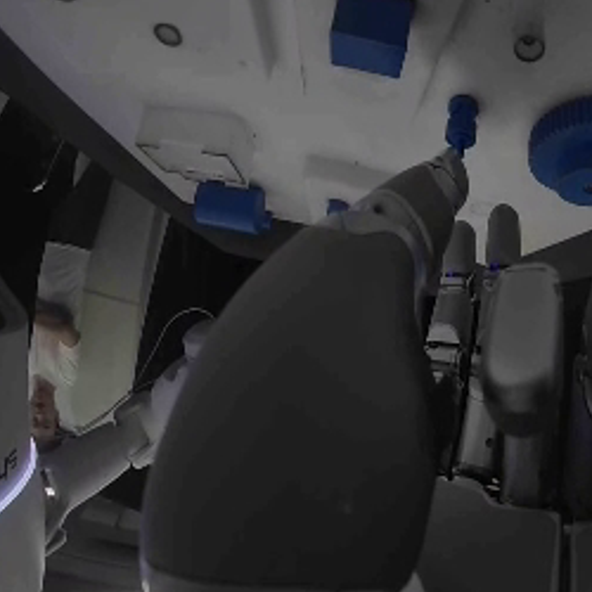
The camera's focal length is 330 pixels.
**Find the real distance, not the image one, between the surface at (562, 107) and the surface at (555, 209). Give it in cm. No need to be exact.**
10 cm

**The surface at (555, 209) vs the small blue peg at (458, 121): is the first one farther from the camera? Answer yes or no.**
Yes

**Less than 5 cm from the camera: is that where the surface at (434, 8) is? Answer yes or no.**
No

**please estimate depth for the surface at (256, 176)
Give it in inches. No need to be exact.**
10 in

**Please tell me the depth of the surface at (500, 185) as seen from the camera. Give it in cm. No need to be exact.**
16 cm

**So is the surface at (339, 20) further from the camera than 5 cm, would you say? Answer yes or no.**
Yes

